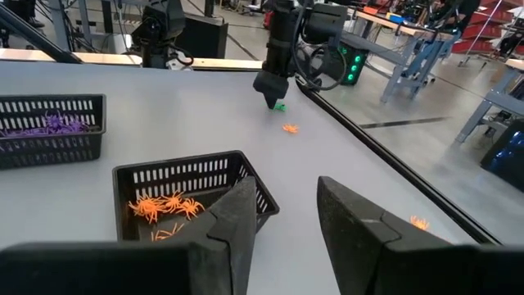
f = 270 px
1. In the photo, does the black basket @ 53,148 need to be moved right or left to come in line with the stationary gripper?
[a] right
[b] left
a
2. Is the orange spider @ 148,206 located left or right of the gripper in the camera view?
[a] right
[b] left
b
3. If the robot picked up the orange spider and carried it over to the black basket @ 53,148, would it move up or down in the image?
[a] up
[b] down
a
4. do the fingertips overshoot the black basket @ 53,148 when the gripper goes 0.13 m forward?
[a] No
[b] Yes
a
